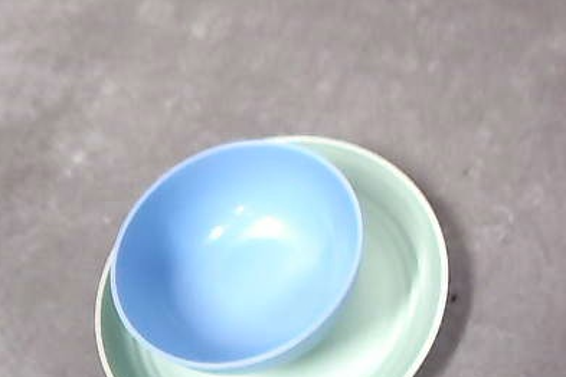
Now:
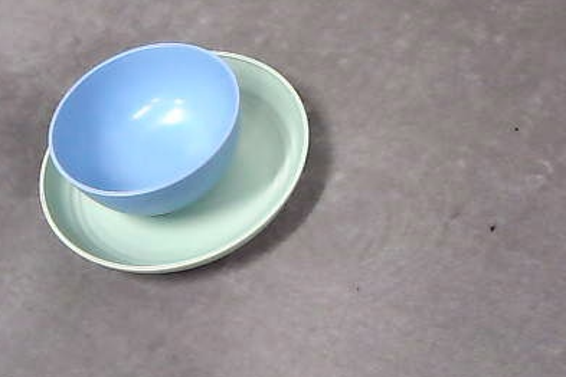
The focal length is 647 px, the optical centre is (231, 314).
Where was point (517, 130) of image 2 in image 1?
[466, 174]
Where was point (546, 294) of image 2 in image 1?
[527, 376]
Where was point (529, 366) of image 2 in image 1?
out of view
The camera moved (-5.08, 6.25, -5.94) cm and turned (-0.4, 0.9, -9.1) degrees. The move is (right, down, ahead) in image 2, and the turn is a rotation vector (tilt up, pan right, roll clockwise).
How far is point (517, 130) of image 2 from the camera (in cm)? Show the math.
Same point in image 1: (466, 174)
Lens distortion: small
Corrected for the turn = (466, 174) rotated by (0.4, -0.9, 9.1) degrees = (474, 208)
Shift in y = 208 - 130 = 78 px
Pixels from centre = 208 - 314 = -106 px
Depth = (focal length * move down - pixels from centre * move ahead) / shift = (647 * 6.25 - (-106) * (-5.94)) / 78 = (4043.75 - 629.64) / 78 = 3414.11 / 78 = 43.8 cm
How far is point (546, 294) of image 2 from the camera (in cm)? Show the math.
Same point in image 1: (527, 376)
Lens distortion: small
Corrected for the turn = (527, 376) rotated by (0.4, -0.9, 9.1) degrees = (502, 416)
Shift in y = 416 - 294 = 122 px
Pixels from centre = 416 - 314 = 102 px
Depth = (focal length * move down - pixels from centre * move ahead) / shift = (647 * 6.25 - 102 * (-5.94)) / 122 = (4043.75 - (-605.88)) / 122 = 4649.63 / 122 = 38.1 cm
